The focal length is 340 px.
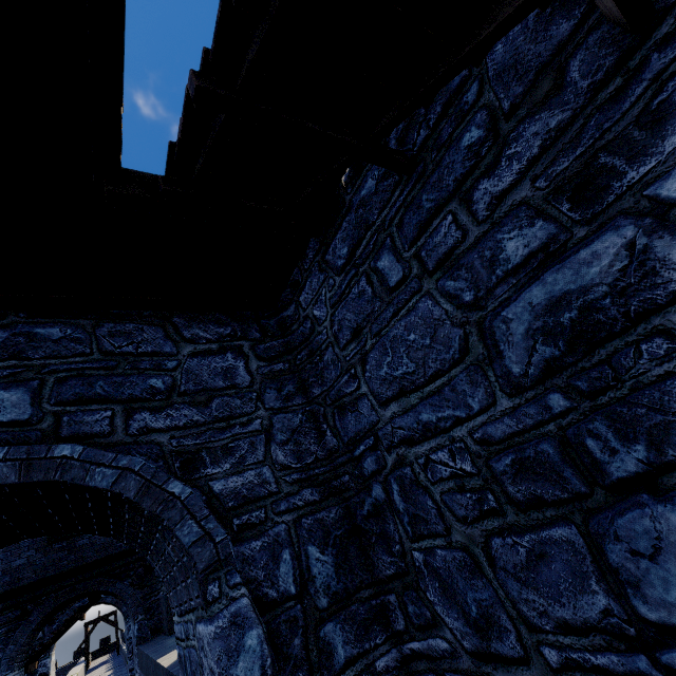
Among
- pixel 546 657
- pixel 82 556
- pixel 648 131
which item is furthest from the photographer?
pixel 82 556

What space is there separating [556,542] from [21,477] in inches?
149

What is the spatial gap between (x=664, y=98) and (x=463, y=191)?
1.08 m

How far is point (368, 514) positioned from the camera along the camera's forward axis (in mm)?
3461

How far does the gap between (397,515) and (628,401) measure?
85.3 inches

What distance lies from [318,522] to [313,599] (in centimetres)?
63

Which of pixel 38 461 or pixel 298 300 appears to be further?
pixel 298 300

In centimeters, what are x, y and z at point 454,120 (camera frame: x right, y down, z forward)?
(86, -161, 250)

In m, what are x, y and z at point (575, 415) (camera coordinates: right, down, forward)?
(1.37, 0.45, 1.95)

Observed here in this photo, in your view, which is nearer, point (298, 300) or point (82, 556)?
point (298, 300)

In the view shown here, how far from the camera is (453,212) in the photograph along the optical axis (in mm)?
2541

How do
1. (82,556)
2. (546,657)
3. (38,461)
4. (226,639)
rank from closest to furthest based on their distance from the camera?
(546,657) < (226,639) < (38,461) < (82,556)

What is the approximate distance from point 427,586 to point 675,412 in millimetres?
2365

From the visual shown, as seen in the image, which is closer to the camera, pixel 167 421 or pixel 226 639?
pixel 226 639

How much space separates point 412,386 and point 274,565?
2.07m

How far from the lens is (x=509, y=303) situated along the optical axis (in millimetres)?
2230

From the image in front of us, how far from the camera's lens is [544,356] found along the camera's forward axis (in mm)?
2070

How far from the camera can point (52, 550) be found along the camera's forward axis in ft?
34.4

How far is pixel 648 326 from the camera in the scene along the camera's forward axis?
5.50 ft

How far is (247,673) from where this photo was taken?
7.89ft

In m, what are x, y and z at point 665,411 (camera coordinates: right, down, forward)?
(1.59, 0.36, 1.64)

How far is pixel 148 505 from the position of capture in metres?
2.84

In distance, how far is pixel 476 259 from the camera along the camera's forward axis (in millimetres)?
2404
